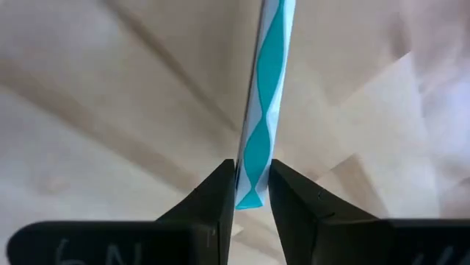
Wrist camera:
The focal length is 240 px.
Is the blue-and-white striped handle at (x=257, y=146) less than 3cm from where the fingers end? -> Yes
